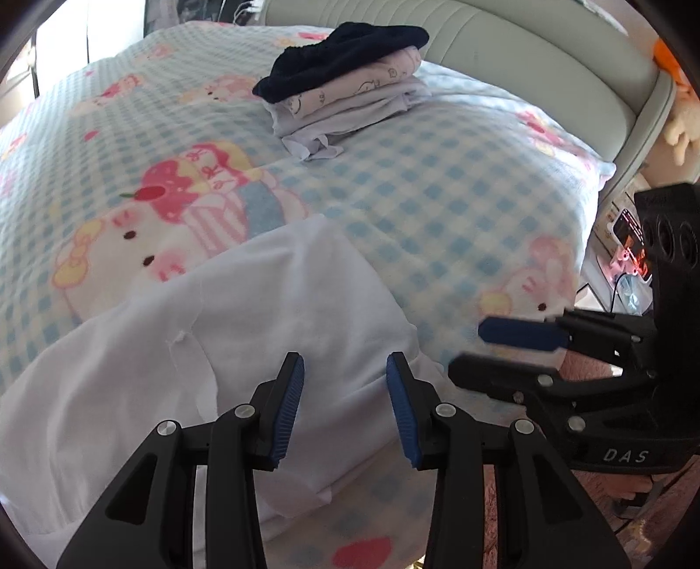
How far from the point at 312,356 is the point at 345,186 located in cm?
17.1

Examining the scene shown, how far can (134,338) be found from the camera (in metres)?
0.104

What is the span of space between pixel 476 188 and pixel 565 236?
103mm

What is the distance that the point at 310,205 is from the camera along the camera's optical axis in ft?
0.695

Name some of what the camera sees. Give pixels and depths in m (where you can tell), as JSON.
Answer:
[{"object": "checked cartoon blanket", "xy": [438, 197], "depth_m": 0.222}, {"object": "white garment", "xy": [263, 328], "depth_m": 0.132}, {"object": "headboard", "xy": [525, 53]}]

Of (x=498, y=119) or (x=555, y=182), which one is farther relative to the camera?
(x=498, y=119)

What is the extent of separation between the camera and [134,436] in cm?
8.7

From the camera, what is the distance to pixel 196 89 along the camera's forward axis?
1.099 ft

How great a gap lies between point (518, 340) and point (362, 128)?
0.288m

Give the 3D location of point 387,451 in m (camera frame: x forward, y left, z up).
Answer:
(0.130, -0.025, -0.090)

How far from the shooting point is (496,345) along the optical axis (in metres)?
0.169

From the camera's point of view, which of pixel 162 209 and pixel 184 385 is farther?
pixel 162 209

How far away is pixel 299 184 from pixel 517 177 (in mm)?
213

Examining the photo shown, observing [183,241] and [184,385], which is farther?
[183,241]

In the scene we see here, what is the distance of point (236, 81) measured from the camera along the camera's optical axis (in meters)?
0.352

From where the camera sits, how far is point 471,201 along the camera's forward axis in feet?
0.696

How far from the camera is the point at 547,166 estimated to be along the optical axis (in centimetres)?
22.4

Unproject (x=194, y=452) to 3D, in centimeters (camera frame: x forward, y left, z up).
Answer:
(6.0, 4.4, -4.7)
